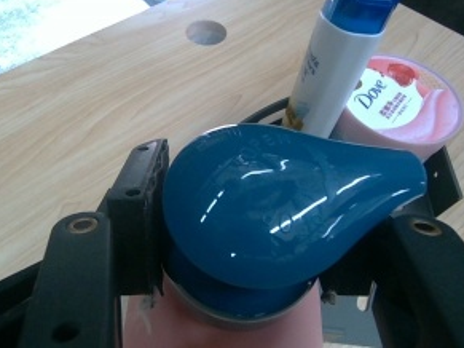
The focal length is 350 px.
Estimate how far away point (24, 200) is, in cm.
29.0
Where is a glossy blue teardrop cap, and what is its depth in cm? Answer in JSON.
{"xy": [286, 197], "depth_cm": 7.3}
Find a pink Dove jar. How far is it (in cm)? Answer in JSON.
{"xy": [405, 104], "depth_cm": 26.3}
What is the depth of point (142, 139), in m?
0.329
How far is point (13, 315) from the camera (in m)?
0.064
